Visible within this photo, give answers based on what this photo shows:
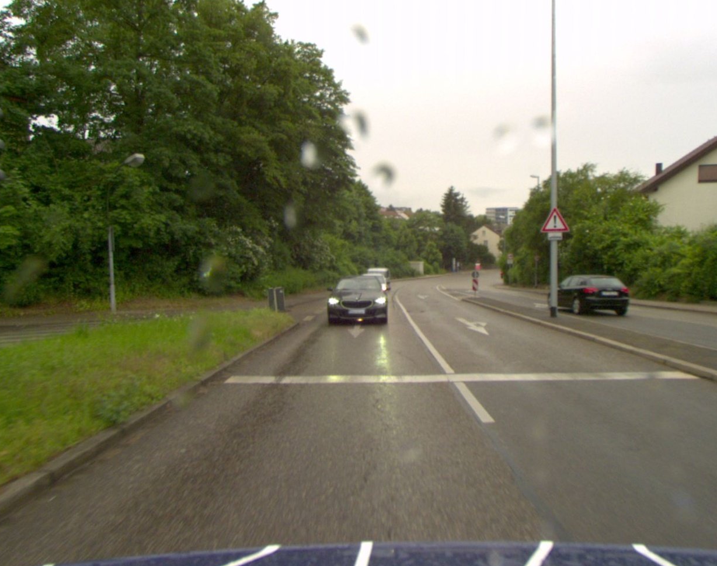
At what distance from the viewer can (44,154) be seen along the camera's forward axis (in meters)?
22.1

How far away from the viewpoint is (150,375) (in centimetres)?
699

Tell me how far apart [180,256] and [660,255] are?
24.1 m

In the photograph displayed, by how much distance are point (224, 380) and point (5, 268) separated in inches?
527

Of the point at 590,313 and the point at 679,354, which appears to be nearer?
the point at 679,354

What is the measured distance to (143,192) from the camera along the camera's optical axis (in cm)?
2145

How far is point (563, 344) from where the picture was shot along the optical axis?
1179 cm

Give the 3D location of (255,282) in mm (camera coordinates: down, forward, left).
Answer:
(-38, 29047, 5630)

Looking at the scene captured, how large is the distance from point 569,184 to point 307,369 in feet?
125

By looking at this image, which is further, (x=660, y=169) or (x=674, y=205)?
(x=660, y=169)

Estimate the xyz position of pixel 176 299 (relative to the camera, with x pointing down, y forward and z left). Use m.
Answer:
(0.71, 23.89, 8.14)

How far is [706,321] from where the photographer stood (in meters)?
18.1

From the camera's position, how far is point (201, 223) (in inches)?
1011

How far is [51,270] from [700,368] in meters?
19.9

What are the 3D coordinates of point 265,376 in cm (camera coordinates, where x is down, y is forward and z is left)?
(153, 877, 153)

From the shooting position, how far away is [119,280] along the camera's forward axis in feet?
69.3

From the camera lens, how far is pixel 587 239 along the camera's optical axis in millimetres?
34724

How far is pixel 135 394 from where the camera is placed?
6.21 m

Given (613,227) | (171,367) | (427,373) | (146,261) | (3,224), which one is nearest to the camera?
(171,367)

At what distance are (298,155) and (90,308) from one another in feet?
48.1

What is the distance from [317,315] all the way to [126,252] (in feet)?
27.2

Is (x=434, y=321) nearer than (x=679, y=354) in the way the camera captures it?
No

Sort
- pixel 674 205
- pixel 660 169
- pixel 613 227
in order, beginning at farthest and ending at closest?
pixel 660 169, pixel 674 205, pixel 613 227
